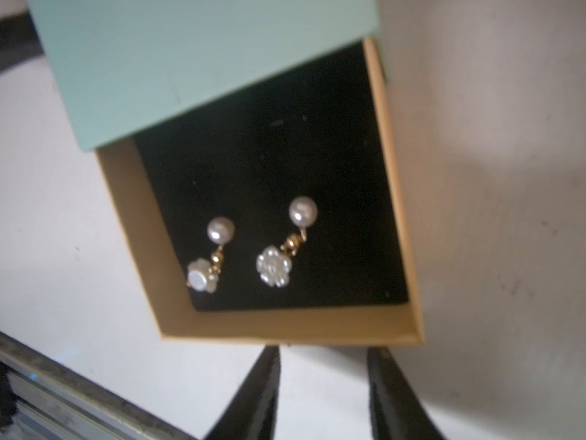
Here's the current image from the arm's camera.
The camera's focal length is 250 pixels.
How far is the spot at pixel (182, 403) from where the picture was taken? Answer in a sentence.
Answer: Looking through the camera, the spot at pixel (182, 403) is about 5.8 inches away.
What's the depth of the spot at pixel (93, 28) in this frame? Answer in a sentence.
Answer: The camera is separated from the spot at pixel (93, 28) by 2.8 inches.
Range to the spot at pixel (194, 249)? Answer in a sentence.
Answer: Along the camera's viewing axis, the spot at pixel (194, 249) is 3.9 inches out.
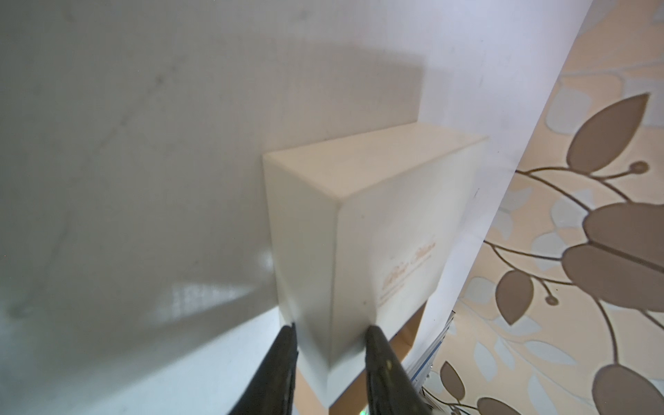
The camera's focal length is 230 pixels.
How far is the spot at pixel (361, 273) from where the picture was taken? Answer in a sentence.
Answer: Looking through the camera, the spot at pixel (361, 273) is about 2.8 inches away.
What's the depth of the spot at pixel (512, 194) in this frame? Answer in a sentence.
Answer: The camera is separated from the spot at pixel (512, 194) by 17.2 inches.
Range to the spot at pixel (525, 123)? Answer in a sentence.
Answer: Along the camera's viewing axis, the spot at pixel (525, 123) is 11.6 inches out.
